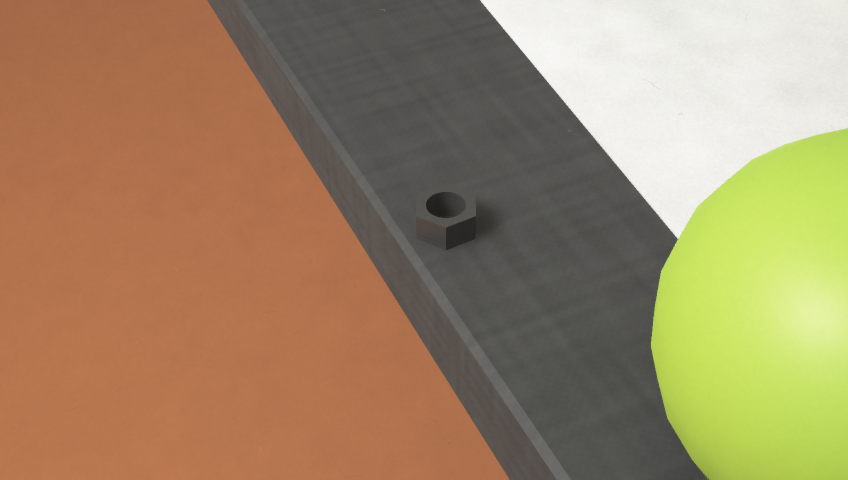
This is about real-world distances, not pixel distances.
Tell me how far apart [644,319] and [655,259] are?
0.89 inches

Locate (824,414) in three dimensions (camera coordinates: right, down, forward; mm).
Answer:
(65, 28, 170)

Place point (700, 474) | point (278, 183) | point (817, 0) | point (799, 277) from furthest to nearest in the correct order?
point (278, 183), point (817, 0), point (700, 474), point (799, 277)

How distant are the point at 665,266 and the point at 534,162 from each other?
0.11m

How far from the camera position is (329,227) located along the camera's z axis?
159.2 cm

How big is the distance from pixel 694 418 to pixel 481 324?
0.08 m

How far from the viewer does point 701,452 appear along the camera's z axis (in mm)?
196

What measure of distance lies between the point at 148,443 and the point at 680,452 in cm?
115.8

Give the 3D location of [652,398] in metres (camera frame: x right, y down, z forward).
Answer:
(0.053, 0.037, 0.245)

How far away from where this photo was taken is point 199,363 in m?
1.40

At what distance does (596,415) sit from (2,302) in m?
1.40

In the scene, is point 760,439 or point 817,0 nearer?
point 760,439

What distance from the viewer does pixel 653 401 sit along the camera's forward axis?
244 mm

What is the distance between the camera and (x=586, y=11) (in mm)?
372

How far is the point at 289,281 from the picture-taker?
1508mm

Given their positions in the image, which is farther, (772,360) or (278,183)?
(278,183)

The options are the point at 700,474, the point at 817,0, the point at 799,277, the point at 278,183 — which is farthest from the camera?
the point at 278,183

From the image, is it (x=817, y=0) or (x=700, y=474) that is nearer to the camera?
(x=700, y=474)

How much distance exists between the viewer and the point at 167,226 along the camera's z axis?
1.60 m

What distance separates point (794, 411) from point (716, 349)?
0.055ft

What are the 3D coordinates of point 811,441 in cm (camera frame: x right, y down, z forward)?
(6.3, 3.3, 17.3)

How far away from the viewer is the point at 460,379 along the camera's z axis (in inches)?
10.79

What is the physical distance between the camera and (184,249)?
156.2 centimetres
